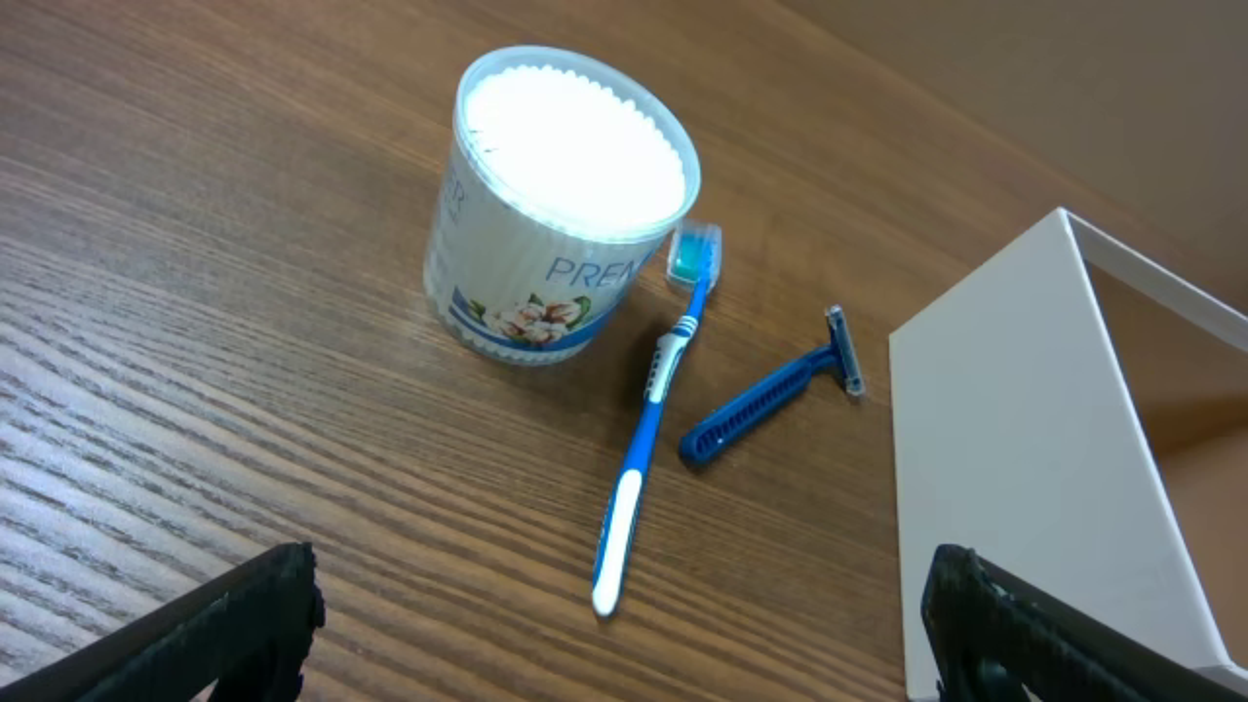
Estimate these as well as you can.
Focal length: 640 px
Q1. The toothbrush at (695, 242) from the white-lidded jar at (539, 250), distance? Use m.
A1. about 0.135 m

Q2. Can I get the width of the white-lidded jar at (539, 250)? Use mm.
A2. about 70 mm

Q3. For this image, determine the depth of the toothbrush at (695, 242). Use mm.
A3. about 307 mm

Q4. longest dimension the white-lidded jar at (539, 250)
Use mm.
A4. about 109 mm

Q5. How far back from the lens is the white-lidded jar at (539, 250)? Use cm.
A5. about 18.7 cm

